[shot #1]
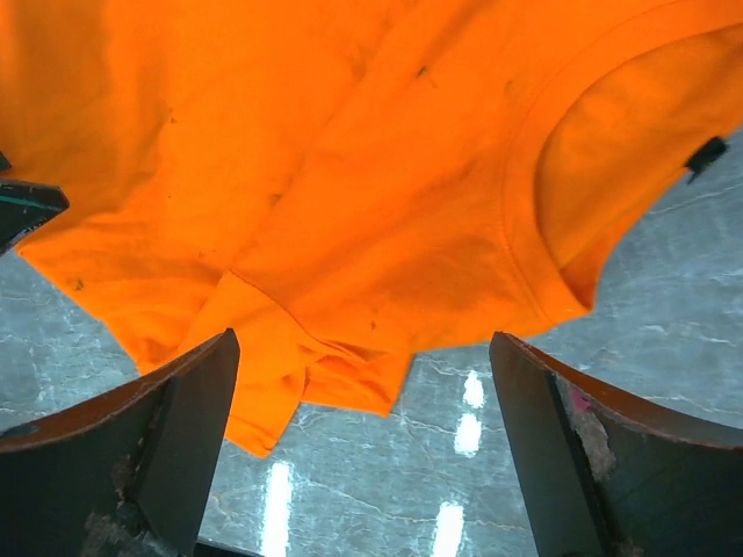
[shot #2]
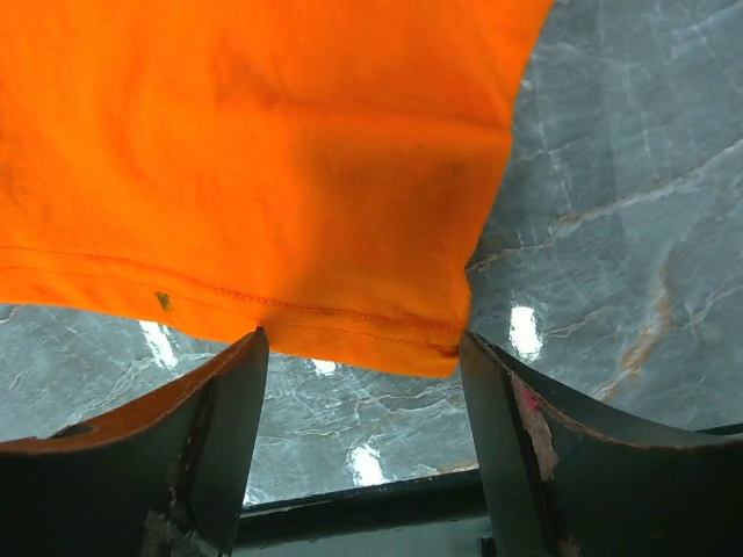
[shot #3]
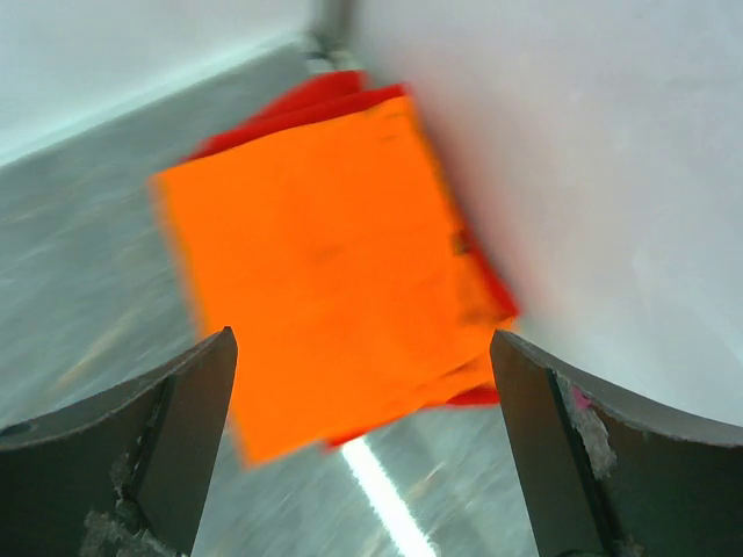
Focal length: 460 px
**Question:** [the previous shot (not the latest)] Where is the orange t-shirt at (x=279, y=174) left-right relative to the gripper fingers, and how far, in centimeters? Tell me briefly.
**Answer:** Roughly 2.5 cm left for the orange t-shirt at (x=279, y=174).

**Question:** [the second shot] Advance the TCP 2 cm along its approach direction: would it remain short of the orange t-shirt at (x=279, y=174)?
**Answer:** yes

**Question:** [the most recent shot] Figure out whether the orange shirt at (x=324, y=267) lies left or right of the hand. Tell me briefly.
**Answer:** I'm going with left.

